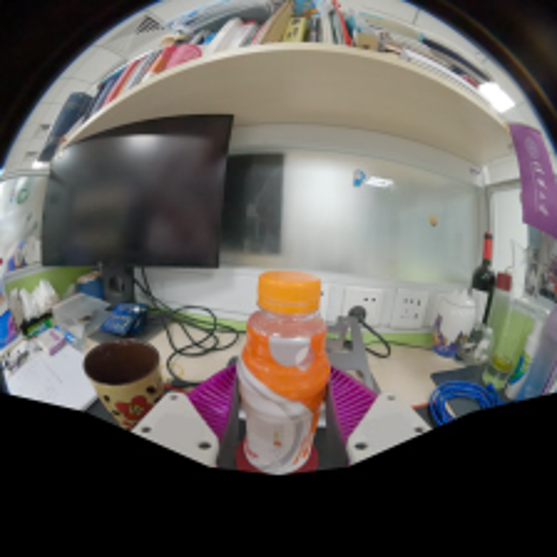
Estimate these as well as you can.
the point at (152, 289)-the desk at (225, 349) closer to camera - The desk at (225, 349)
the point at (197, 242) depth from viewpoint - 38.7 centimetres
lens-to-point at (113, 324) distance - 35.1 centimetres
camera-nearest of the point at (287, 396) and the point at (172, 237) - The point at (287, 396)
